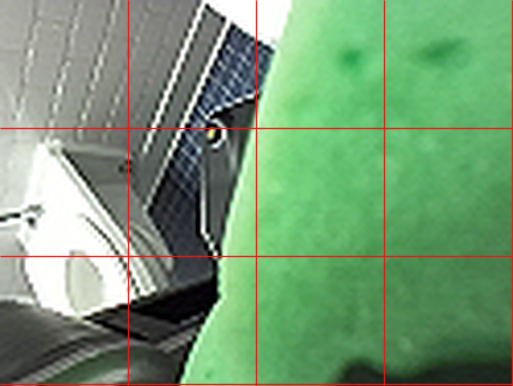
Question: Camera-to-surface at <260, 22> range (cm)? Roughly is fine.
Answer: 41 cm.

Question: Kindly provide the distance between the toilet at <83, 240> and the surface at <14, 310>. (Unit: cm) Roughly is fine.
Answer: 65 cm.

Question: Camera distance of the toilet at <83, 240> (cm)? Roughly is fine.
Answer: 84 cm.

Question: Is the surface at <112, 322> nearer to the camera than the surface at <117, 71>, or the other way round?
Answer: The surface at <112, 322>.

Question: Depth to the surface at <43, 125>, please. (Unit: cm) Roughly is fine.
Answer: 90 cm.

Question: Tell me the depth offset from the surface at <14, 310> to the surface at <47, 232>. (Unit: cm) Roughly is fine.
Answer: 66 cm.

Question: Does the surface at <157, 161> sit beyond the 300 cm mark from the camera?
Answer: No.

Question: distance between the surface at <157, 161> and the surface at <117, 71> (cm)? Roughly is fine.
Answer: 38 cm.

